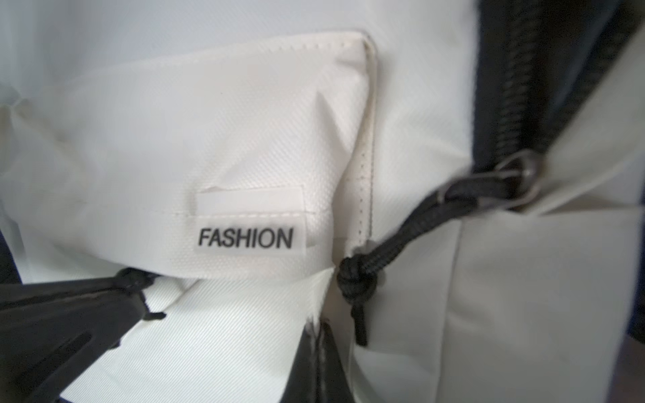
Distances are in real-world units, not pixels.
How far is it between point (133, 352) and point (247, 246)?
0.121 metres

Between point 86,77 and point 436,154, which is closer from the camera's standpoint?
point 436,154

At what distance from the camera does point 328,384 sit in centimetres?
6.3

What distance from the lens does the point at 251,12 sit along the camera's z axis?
75 mm

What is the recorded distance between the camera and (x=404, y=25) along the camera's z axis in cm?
6.1

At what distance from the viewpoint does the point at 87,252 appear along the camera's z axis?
97 mm

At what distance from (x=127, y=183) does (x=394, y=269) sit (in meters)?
0.109

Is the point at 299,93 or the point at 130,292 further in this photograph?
the point at 130,292

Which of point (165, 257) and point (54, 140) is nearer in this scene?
point (165, 257)

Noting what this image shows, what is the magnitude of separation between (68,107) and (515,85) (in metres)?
0.174

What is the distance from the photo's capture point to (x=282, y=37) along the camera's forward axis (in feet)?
0.237

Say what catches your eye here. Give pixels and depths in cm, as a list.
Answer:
- FASHION label (246, 238): 7.1 cm
- slider (520, 175): 5.3 cm

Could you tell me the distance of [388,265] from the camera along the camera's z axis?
77mm

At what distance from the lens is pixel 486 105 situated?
0.055 metres

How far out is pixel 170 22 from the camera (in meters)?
0.085

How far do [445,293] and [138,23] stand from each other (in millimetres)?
147

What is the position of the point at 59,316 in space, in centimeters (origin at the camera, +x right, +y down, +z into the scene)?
(-8.2, 3.4, 7.3)

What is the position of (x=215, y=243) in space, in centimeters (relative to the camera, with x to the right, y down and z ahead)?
(-3.2, 1.2, 7.4)
